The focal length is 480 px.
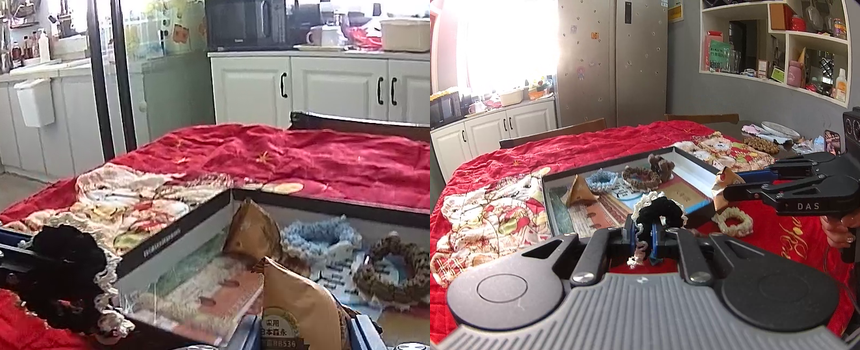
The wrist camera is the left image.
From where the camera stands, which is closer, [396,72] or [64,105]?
[396,72]

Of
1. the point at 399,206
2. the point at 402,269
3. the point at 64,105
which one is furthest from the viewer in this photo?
the point at 64,105

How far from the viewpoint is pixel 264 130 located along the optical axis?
2.571 ft

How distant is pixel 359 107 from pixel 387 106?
124 mm

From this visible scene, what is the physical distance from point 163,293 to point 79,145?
105.35 inches

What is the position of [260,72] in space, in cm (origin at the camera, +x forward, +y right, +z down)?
(218.6, 19.8, -46.9)

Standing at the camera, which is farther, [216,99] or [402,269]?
[216,99]

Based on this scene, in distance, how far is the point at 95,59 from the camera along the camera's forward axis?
1.998 metres

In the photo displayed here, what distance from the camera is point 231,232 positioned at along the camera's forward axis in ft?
1.316

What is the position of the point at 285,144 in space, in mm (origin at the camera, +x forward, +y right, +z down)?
(728, 106, -46)

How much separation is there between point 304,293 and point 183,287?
0.830ft

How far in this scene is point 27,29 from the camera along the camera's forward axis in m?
3.828

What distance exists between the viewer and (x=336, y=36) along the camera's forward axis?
6.654 ft

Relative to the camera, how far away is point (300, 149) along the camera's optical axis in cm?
68.6

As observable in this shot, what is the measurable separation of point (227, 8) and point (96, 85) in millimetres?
725

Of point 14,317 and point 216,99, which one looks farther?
point 216,99

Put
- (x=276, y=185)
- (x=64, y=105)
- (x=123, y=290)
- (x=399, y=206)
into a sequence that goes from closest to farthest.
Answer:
(x=123, y=290), (x=399, y=206), (x=276, y=185), (x=64, y=105)

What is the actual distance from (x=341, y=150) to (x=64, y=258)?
52.6 centimetres

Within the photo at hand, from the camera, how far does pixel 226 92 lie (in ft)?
7.724

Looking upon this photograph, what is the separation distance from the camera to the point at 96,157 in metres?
2.803

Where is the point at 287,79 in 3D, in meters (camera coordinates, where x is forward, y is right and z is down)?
(2.110, 0.316, -0.425)

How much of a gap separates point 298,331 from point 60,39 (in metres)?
3.960

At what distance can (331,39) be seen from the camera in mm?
2048
